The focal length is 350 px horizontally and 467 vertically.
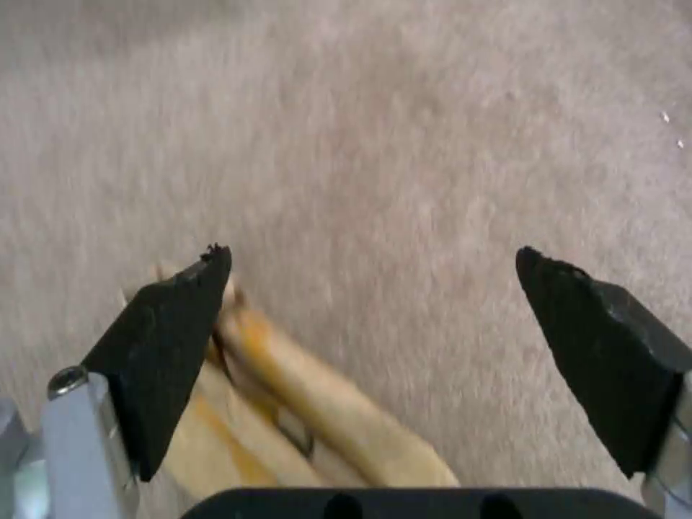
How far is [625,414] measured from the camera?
80 millimetres

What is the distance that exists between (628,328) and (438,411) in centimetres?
14.7

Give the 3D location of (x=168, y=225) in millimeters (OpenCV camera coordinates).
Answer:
(-108, -16, 213)

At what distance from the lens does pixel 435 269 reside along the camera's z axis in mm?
251

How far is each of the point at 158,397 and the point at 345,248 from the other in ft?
0.547

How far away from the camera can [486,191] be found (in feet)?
0.950

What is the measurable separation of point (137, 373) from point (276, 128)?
20.7 cm

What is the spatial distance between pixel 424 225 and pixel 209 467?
7.16 inches

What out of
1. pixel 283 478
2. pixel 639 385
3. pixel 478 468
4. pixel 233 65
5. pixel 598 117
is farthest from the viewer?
pixel 598 117

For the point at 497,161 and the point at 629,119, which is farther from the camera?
the point at 629,119

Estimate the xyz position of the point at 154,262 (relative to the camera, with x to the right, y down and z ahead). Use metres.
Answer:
(-0.111, 0.000, 0.203)

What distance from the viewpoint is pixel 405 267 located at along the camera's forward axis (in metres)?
0.245

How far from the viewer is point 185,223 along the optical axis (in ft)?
0.709

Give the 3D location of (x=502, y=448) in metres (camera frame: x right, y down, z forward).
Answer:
(0.096, 0.086, 0.216)

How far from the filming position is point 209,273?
0.354 feet

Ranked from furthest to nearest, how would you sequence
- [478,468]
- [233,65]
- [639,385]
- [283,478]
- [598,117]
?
[598,117] > [233,65] > [478,468] > [283,478] > [639,385]

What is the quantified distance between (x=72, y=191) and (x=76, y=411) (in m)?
0.189

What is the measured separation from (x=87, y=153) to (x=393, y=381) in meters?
0.215

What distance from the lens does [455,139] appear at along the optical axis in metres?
0.303

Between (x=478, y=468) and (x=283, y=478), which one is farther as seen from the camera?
(x=478, y=468)

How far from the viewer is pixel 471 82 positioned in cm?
33.6

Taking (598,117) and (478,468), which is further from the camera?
(598,117)

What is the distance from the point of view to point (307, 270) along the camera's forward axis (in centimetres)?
22.6
